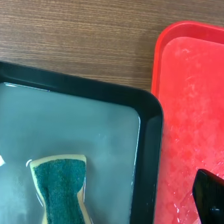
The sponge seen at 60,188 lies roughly 0.107 metres from the fingertips.
